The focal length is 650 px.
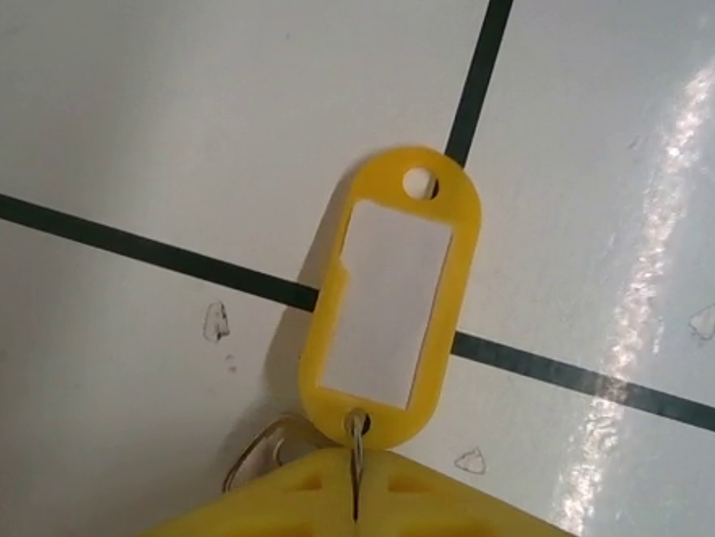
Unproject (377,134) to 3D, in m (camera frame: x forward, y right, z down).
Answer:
(0.107, 0.003, -0.022)

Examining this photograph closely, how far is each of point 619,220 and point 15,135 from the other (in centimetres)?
10.2

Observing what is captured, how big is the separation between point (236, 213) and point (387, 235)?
0.025 m

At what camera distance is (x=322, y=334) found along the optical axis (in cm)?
10.3

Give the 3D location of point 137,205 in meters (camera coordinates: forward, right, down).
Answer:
(0.105, -0.036, -0.010)

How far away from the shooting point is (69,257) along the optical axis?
10.4cm

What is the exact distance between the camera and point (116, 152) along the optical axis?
104mm

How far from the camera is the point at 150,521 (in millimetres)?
105

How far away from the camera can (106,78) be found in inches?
4.10

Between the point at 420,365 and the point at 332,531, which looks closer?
the point at 332,531

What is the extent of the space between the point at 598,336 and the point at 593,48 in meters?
0.049

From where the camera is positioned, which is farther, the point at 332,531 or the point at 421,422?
the point at 421,422

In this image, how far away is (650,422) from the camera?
0.110m

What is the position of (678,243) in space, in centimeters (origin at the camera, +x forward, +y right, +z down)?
(11.0, 5.5, -0.4)

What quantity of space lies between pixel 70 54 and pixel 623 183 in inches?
3.74

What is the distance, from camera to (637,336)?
0.359ft

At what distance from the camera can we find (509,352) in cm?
10.8

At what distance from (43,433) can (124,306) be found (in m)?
0.024

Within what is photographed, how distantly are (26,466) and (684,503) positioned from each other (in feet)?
0.360

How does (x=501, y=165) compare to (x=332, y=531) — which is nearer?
(x=332, y=531)

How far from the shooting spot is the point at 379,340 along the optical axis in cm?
10.3
